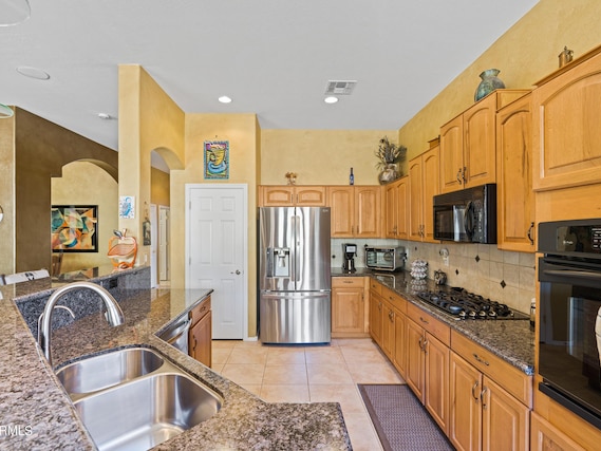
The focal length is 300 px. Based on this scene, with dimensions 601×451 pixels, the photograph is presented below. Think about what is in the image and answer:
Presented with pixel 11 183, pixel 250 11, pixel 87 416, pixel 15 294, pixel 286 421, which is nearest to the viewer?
pixel 286 421

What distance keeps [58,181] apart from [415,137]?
714cm

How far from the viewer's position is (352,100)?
346 cm

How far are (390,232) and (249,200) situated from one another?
1.92 m

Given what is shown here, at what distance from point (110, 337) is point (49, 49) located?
2442mm

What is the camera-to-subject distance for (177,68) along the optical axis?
272 centimetres

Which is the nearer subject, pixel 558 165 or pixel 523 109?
pixel 558 165

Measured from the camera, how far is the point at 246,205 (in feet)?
12.9

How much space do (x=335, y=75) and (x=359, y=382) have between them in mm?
2961

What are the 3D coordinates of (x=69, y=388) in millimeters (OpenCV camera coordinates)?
(-973, 683, 1250)

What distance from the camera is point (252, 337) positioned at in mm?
3916

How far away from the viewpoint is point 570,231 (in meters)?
1.11

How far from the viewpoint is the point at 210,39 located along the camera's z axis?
2.32 m

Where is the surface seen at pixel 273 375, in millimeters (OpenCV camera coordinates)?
(-283, 1526, 3069)

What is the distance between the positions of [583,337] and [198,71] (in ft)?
10.4

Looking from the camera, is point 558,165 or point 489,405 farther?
point 489,405

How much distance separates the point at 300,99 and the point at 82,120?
3.18 metres

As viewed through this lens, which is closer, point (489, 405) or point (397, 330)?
point (489, 405)

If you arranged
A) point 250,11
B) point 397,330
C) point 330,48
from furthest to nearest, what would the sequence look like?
point 397,330 > point 330,48 > point 250,11

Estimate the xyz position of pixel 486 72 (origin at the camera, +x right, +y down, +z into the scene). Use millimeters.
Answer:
(1305, -1078, 2154)

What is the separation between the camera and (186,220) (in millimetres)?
3929

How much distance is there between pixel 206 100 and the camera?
3.45 m

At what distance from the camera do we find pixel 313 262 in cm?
380
